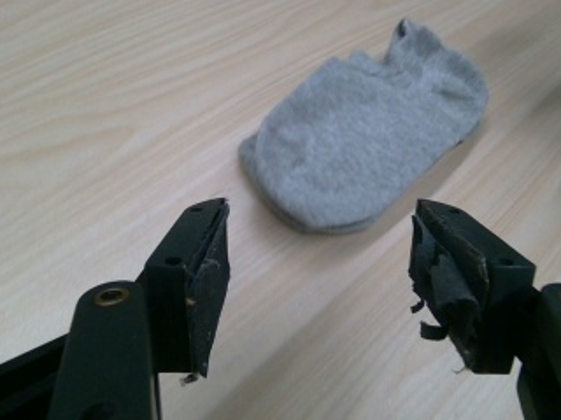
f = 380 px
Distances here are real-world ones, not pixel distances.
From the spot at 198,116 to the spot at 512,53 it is 231mm.
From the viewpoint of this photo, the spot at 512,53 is 271mm away.
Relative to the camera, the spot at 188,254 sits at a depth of 77mm.
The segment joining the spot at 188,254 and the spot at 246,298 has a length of 85mm.
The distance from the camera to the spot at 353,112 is 199mm.
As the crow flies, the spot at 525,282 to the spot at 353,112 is 145mm.
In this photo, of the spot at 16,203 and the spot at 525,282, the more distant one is the spot at 16,203.
